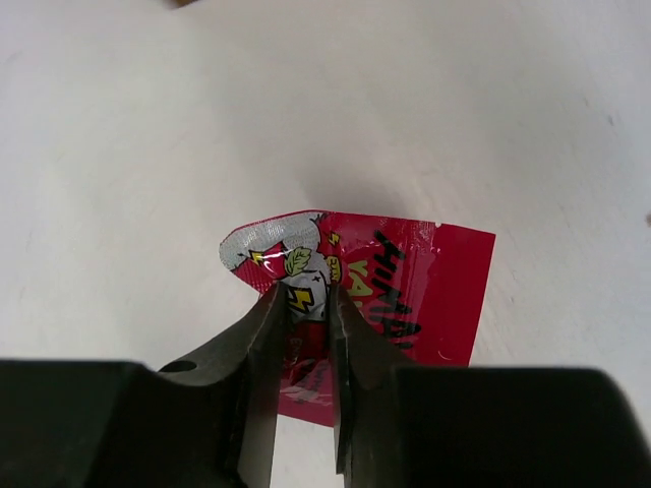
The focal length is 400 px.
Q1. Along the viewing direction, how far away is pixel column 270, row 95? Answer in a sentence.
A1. It's roughly 0.226 meters from the lens.

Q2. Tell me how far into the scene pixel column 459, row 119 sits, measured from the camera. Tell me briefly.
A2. About 0.217 meters.

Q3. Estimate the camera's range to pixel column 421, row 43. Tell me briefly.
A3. About 0.216 meters.

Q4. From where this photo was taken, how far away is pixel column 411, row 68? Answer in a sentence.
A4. The depth is 0.218 meters.

